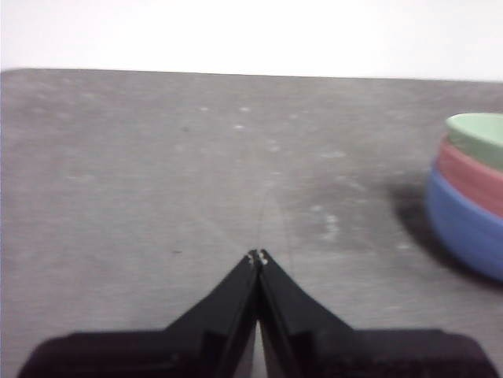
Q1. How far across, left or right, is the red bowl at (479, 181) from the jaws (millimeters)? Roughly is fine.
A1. right 154

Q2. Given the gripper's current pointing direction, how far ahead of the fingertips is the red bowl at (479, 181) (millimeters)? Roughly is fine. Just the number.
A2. 132

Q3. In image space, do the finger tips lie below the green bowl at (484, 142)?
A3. yes

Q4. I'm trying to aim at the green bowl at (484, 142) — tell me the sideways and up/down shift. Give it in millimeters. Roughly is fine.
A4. right 155, up 15

